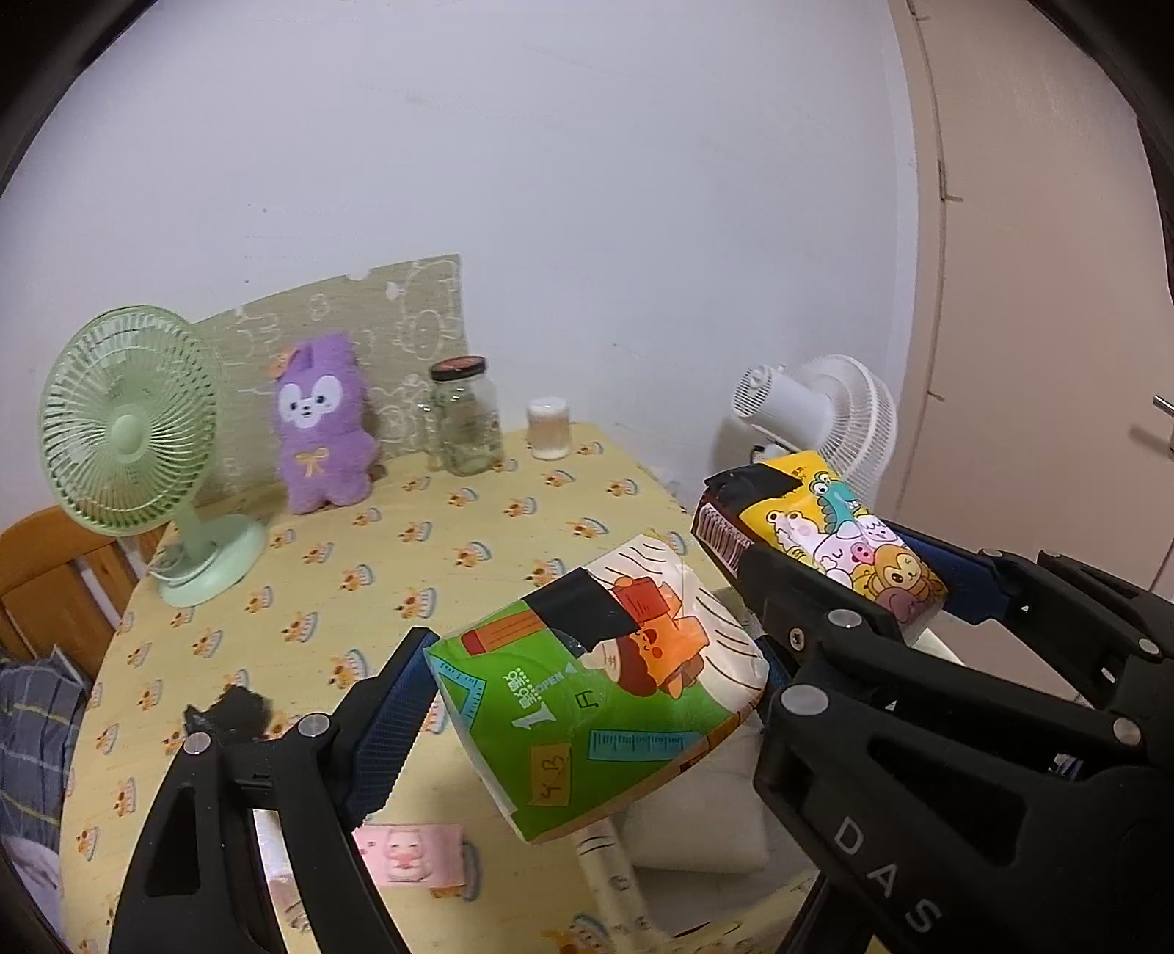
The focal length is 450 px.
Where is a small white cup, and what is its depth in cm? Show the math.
Position in the image: (550, 430)
Opposite edges: (549, 398), (549, 459)
Size in the image = 459 - 398 = 61 px
Physical size: about 8.1 cm
Depth = focal length * physical size / size in the image = 450 * 8.1 / 61 = 59.8 cm
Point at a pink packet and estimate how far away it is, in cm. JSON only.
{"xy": [406, 856], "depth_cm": 17.5}
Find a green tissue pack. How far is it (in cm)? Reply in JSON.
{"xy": [602, 683], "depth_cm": 9.4}
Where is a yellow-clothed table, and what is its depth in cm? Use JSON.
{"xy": [440, 529], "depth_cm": 45.9}
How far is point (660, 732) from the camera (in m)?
0.088
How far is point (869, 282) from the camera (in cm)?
79.1
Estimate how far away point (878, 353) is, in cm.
90.7
